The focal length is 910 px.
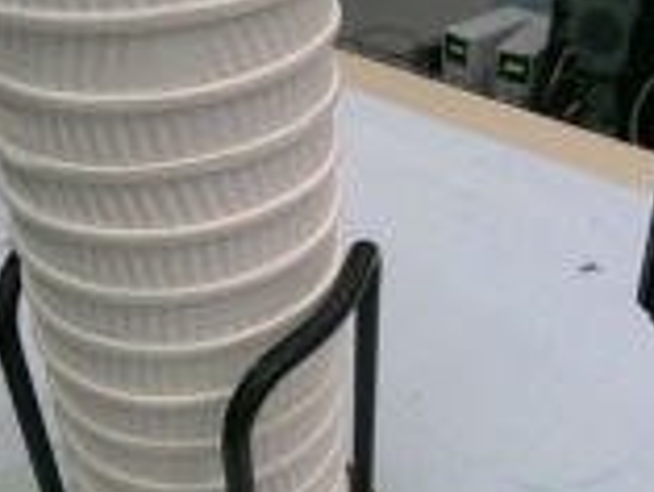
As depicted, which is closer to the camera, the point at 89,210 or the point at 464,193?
the point at 89,210

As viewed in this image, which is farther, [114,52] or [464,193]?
[464,193]

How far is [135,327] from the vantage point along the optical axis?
18.8 cm

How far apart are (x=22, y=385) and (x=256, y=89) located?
0.111 m

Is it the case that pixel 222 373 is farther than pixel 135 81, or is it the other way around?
pixel 222 373

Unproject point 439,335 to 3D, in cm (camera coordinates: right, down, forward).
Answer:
(4.6, 3.8, 39.2)

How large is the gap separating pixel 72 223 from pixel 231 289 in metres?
0.035

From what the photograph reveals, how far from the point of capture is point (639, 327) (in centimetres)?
39.3

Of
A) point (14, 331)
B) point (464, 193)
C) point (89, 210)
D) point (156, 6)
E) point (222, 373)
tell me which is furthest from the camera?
point (464, 193)

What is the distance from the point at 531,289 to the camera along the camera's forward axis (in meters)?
0.415

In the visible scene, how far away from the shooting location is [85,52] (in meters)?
0.156

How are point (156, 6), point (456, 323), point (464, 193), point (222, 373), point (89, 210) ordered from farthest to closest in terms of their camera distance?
1. point (464, 193)
2. point (456, 323)
3. point (222, 373)
4. point (89, 210)
5. point (156, 6)

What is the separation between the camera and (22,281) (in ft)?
0.669

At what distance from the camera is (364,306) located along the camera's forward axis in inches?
9.28

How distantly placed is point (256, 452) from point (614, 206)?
310 mm

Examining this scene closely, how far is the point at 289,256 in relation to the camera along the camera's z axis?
0.191 m

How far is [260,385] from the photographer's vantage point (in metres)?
0.189

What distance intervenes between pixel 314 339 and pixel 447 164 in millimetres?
331

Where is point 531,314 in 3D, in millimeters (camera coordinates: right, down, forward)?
(87, 29, 401)

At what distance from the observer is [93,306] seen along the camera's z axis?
0.187 metres

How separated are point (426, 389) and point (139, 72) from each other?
236 mm

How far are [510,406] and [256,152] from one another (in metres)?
0.216

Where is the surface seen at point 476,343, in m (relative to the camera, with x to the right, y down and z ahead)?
(0.061, 0.040, 0.386)
